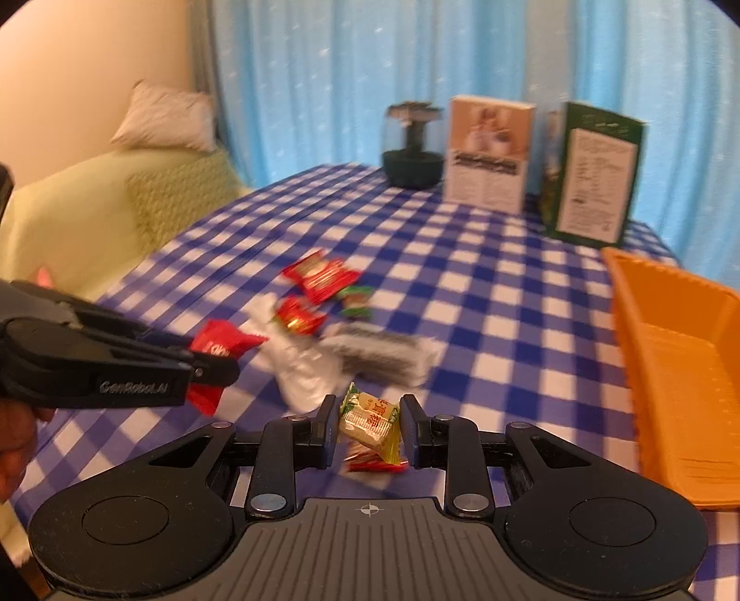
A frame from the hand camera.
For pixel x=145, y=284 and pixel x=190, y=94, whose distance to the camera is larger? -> pixel x=190, y=94
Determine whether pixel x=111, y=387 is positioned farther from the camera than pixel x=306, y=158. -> no
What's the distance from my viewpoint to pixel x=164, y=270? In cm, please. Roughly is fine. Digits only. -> 40
